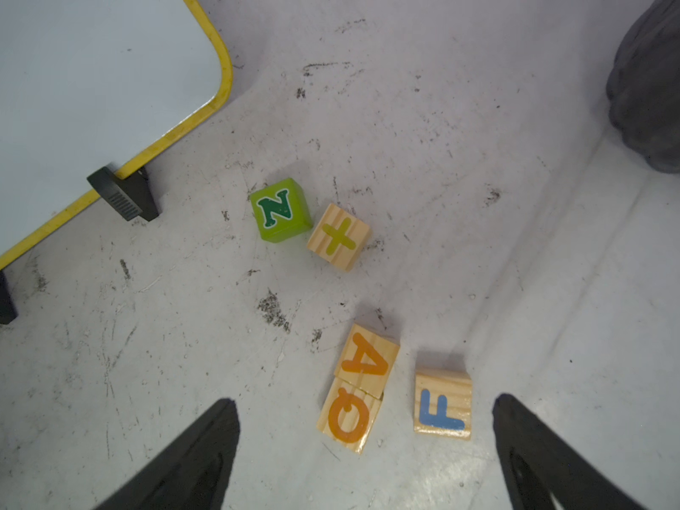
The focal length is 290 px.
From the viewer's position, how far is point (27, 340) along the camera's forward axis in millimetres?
234

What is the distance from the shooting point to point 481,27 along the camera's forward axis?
179mm

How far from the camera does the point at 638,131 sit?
0.15m

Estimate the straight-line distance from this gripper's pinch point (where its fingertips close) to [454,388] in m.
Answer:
0.08

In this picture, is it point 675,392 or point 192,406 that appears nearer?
point 675,392

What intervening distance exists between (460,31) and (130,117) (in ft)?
0.70

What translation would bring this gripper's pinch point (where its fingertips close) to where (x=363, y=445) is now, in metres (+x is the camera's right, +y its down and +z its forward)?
(0.005, 0.050, 0.066)

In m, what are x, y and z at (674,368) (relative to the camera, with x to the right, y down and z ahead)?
(0.180, 0.057, 0.141)

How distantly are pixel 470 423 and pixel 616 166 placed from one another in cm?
16.2

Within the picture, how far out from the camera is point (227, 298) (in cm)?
20.2

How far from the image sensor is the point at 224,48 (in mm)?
167

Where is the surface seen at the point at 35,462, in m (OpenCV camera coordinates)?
(-0.214, 0.137, 0.223)

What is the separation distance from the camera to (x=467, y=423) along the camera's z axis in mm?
149

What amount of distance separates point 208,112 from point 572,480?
0.719ft

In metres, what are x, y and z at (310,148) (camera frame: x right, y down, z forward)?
(-0.019, -0.068, 0.198)

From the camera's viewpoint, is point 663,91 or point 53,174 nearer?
point 663,91

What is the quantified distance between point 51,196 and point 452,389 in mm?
267

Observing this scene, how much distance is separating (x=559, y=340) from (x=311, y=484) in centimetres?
16.7

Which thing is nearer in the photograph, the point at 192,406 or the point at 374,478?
the point at 374,478

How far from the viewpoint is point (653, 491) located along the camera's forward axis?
139 mm

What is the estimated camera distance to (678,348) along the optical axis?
0.463ft

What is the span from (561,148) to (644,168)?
46 mm

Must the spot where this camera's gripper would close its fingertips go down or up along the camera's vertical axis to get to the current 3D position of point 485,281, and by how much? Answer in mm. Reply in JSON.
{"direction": "up", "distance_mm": 34}

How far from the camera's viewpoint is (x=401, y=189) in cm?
18.2

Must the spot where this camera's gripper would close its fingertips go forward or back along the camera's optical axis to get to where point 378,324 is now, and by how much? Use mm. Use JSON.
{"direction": "forward", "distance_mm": 82}
